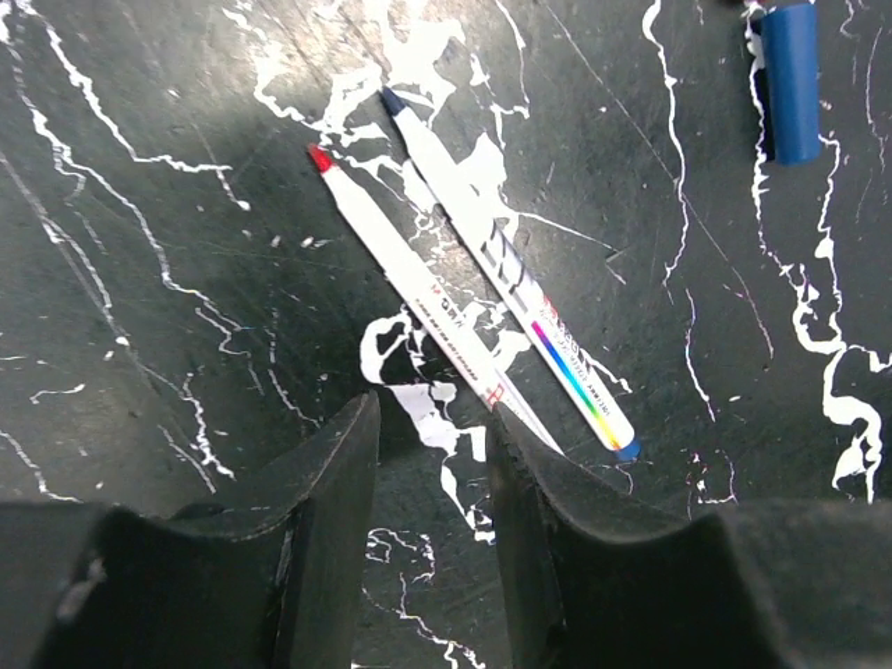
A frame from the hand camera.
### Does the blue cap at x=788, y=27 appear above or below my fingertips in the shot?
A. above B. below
A

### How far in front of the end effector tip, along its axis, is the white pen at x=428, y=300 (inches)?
0.8 inches.

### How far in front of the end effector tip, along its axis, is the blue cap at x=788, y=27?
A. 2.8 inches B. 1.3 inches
A

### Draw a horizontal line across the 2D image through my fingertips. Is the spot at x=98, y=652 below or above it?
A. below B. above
A

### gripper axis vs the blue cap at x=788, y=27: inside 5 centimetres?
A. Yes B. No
B

